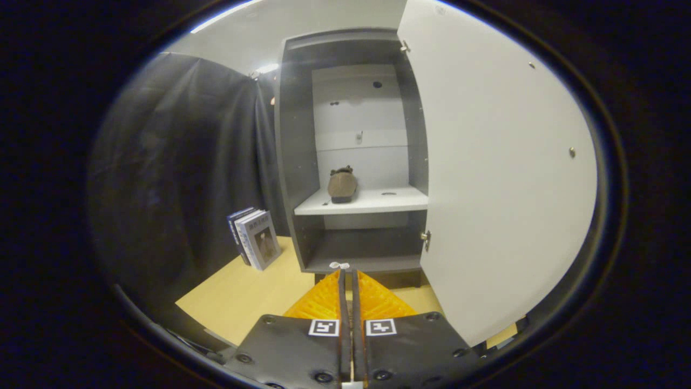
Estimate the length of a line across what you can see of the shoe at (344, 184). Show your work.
Physical size ≈ 8.1 cm
Endpoints: (327, 190), (357, 181)
Apparent size = √((357 − 327)² + (190 − 181)²) = 31 px
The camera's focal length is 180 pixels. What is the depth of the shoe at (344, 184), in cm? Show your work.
Depth = focal length × physical size / apparent size = 180 × 8.1 / 31 = 47.0 cm
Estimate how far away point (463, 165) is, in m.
0.23
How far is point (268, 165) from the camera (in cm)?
84.5
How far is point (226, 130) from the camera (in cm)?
67.9
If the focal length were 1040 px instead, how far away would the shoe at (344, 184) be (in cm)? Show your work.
Depth = focal length × physical size / apparent size = 1040 × 8.1 / 31 = 271.7 cm
